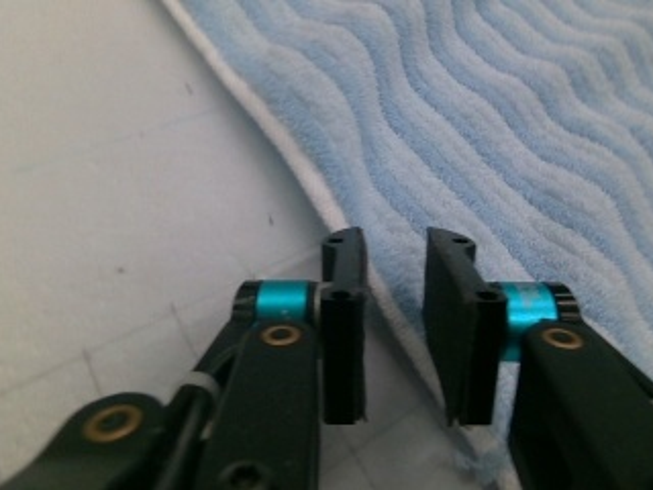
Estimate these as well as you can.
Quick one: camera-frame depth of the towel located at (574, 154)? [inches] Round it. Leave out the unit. 6
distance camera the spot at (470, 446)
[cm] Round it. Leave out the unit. 9
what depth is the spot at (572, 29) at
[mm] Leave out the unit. 182
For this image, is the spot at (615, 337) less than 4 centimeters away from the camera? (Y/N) N
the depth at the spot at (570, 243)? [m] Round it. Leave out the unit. 0.11
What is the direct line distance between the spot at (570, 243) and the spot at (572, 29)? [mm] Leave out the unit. 124
